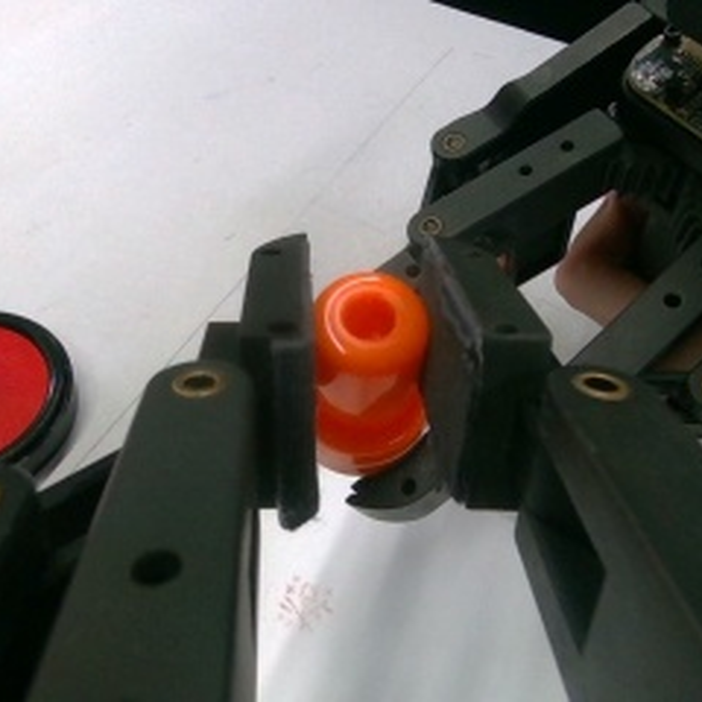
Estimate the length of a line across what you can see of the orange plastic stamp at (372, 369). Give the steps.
Real size ≈ 3.3 cm
Opposite edges: (372, 273), (372, 472)
Size in the image = 472 - 273 = 199 px
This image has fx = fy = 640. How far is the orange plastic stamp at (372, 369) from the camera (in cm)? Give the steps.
Distance = focal length * real size / size in the image = 640 * 3.3 / 199 = 10.6 cm
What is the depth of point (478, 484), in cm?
8.6
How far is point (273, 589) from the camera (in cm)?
17.7
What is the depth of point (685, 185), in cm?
13.1
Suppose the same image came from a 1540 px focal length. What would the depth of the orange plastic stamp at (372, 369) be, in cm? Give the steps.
Distance = focal length * real size / size in the image = 1540 * 3.3 / 199 = 25.5 cm
